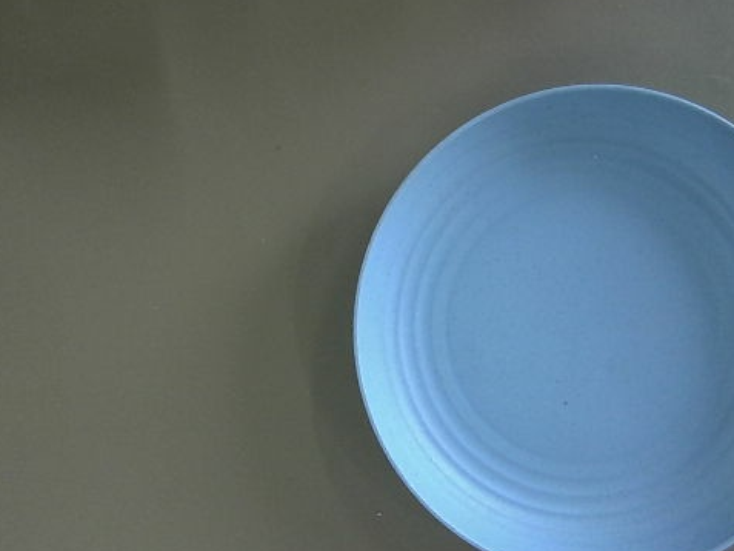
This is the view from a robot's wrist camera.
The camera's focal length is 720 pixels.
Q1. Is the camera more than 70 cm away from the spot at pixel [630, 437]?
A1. No

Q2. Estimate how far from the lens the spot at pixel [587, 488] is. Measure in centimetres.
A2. Approximately 34.7 cm

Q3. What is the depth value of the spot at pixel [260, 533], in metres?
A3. Approximately 0.349 m

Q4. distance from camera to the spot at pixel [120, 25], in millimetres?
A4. Approximately 350 mm

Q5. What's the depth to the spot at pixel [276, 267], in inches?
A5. Approximately 13.8 in

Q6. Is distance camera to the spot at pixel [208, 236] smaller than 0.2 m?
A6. No

